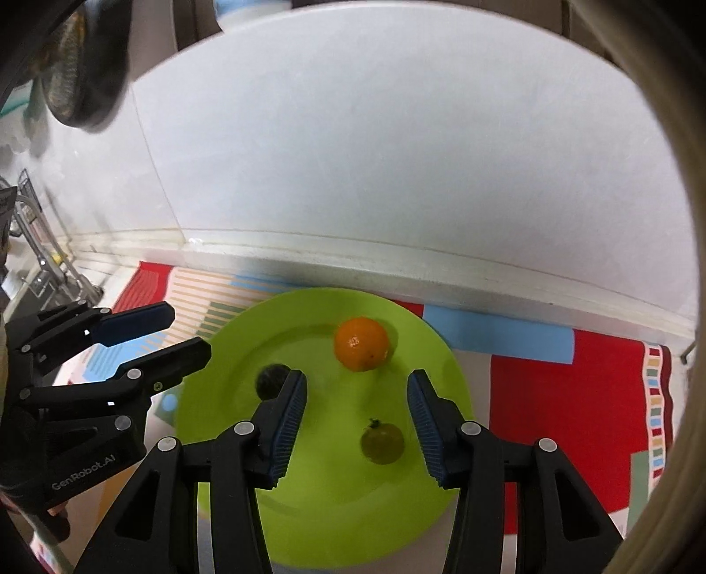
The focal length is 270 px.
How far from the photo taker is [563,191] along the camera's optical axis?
0.136 metres

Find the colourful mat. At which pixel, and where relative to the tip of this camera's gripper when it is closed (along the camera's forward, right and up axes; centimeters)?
(552,398), offset (4.7, 16.5, -4.3)

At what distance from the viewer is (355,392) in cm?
19.4

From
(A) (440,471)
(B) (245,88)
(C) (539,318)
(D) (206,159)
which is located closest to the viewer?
(A) (440,471)

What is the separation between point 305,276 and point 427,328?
118mm

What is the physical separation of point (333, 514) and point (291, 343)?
0.453 ft

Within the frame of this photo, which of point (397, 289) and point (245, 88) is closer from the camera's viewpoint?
point (245, 88)

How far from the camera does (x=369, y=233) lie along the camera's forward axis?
21.4cm

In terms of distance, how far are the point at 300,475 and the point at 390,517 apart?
2.63 inches

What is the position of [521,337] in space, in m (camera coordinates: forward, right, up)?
(0.209, 0.146, -0.030)

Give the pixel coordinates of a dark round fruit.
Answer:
[270,380]

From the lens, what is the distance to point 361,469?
15.8 cm

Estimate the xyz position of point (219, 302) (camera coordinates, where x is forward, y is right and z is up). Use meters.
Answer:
(0.255, -0.141, 0.001)

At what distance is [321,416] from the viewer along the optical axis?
0.603ft

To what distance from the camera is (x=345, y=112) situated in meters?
0.141

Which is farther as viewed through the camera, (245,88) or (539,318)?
(539,318)

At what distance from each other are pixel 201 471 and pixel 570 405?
258 mm

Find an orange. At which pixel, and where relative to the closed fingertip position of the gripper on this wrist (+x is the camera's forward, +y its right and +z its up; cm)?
[361,345], offset (5.6, 0.2, 0.8)

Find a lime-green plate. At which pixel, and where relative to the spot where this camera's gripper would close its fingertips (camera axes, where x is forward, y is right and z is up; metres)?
(305, 318), offset (0.098, -0.045, 0.024)

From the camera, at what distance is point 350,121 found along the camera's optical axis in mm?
145

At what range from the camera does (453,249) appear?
20.4 centimetres

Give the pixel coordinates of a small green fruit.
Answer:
(382, 443)
